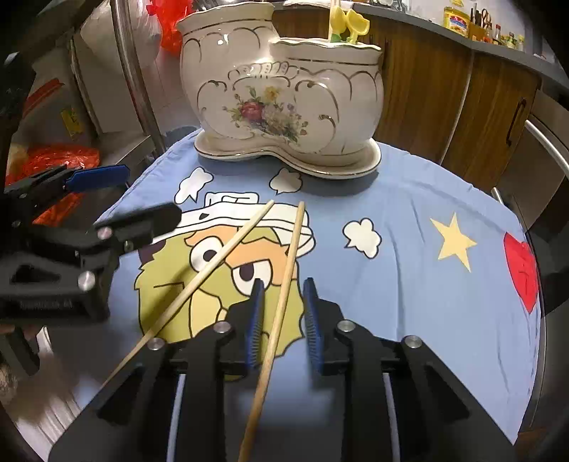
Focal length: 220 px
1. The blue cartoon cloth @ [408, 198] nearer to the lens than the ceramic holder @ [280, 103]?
No
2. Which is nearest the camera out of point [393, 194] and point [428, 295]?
point [428, 295]
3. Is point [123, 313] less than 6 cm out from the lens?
No
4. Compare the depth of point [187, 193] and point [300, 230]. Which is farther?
point [187, 193]
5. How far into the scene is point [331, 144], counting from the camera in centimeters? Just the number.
14.6
